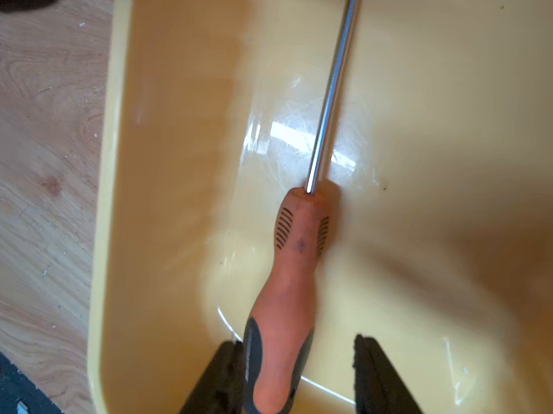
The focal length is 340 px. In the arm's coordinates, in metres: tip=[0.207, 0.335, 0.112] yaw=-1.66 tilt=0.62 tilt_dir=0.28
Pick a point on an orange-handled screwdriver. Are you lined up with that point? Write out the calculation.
Orange-handled screwdriver: pixel (294, 278)
Spot straight below the gripper: (336, 300)
Error right in the image: about -0.014 m
Error up in the image: about 0.012 m
Image right, in the arm's axes = (cos(yaw), sin(yaw)) = (cos(-1.66), sin(-1.66)) = (-0.089, -0.996)
Image up, in the arm's axes = (-sin(yaw), cos(yaw)) = (0.996, -0.089)
Move = error right * image right + error up * image up = -0.014 * (-0.089, -0.996) + 0.012 * (0.996, -0.089) = (0.013, 0.013) m
New position = tip + move = (0.207, 0.335) + (0.013, 0.013) = (0.220, 0.348) m
Distance to move = sqrt(0.013^2 + 0.013^2) = 0.018 m
Lined up (within 0.02 m)? 0.018 < 0.02, so yes
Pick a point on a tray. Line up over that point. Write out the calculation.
Tray: pixel (481, 77)
Spot straight below the gripper: (336, 300)
Error right in the image: about 0.059 m
Error up in the image: about 0.084 m
Image right, in the arm's axes = (cos(yaw), sin(yaw)) = (cos(-1.66), sin(-1.66)) = (-0.089, -0.996)
Image up, in the arm's axes = (-sin(yaw), cos(yaw)) = (0.996, -0.089)
Move = error right * image right + error up * image up = 0.059 * (-0.089, -0.996) + 0.084 * (0.996, -0.089) = (0.078, -0.066) m
New position = tip + move = (0.207, 0.335) + (0.078, -0.066) = (0.285, 0.269) m
Distance to move = sqrt(0.078^2 + (-0.066)^2) = 0.102 m
Lined up to begin with (within 0.02 m)? 0.102 >= 0.02, so no
